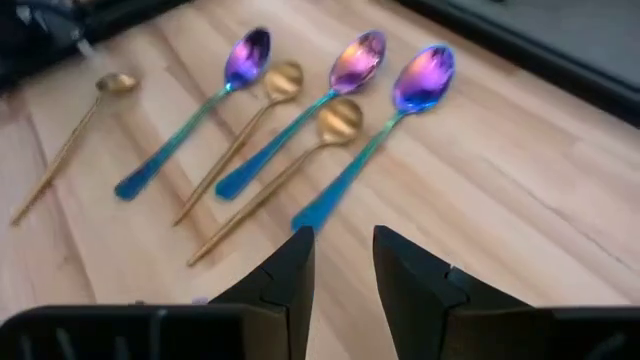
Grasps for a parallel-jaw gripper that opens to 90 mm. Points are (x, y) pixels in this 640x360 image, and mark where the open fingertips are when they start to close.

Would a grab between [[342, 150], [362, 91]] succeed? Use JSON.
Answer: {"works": false, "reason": "blocked"}

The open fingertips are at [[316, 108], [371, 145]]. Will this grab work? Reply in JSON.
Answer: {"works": true}

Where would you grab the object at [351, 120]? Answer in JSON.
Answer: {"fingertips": [[305, 129], [376, 125]]}

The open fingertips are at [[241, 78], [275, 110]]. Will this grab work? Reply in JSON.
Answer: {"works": false, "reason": "finger_hits_object"}

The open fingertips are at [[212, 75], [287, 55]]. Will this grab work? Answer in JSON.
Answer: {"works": true}

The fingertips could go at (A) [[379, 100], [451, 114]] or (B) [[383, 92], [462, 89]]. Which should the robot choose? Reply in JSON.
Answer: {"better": "B", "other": "slips"}

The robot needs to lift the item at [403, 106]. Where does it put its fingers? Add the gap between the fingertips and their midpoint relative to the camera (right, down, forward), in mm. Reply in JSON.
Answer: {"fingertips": [[397, 69], [451, 112]], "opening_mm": 69, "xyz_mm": [93, -81, 285]}

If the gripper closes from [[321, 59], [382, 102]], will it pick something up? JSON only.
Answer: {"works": true}

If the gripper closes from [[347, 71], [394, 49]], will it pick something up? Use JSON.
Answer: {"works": false, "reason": "finger_hits_object"}

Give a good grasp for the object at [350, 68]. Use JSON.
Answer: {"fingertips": [[324, 73], [386, 80]]}

